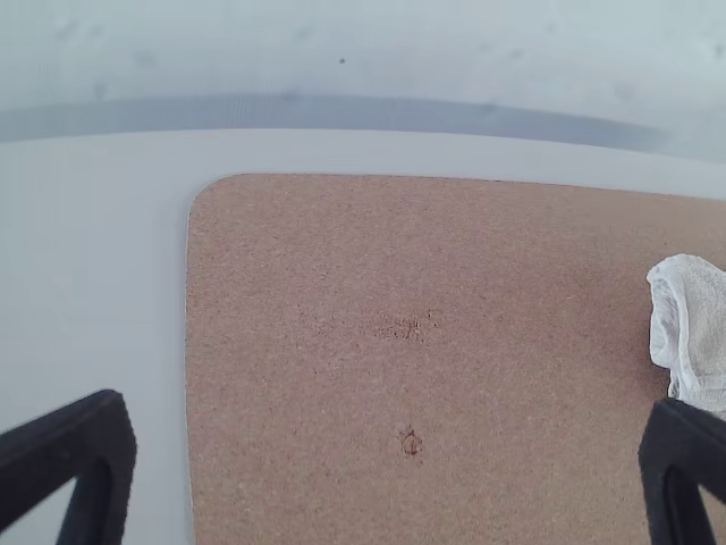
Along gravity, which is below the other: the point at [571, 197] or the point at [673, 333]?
The one that's lower is the point at [571, 197].

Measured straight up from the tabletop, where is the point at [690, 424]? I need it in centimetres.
Relative to the tabletop, the height of the point at [690, 424] is 25.5 cm.

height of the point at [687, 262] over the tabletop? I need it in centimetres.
Measured up from the tabletop, the point at [687, 262] is at 4.6 cm.

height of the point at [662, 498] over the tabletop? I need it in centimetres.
Relative to the tabletop, the height of the point at [662, 498] is 24.2 cm.

